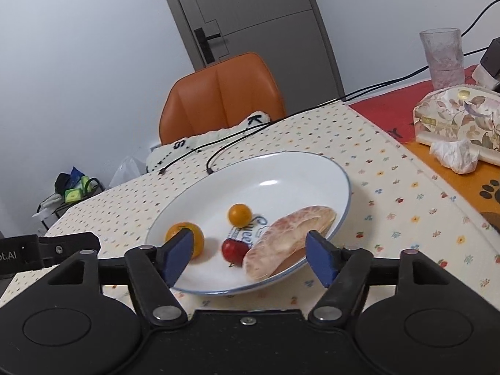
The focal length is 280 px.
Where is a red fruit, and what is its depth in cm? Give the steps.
Position in the image: (235, 250)
Edge pixels: (228, 261), (238, 240)
Size in the image = √((238 - 228)² + (261 - 240)²) = 23 px
Physical size ≈ 2.0 cm
Depth = focal length · physical size / size in the image = 280 · 2.0 / 23 = 24.3 cm
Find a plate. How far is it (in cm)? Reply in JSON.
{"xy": [277, 184], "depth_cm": 31.2}
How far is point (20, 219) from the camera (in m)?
1.927
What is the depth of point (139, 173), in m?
1.601
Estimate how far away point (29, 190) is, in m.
1.827
